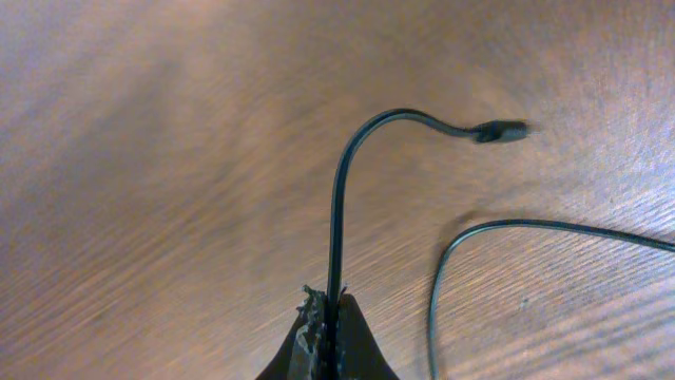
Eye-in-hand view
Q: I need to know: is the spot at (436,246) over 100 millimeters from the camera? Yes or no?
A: Yes
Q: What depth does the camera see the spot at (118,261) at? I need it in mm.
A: The spot at (118,261) sits about 223 millimeters away.
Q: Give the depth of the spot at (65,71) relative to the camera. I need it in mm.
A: Close to 229 millimeters.
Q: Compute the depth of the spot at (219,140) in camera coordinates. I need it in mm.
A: I'd say 200 millimeters.
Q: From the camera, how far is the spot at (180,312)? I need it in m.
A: 0.211 meters or so.
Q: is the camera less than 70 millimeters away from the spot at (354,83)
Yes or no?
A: No
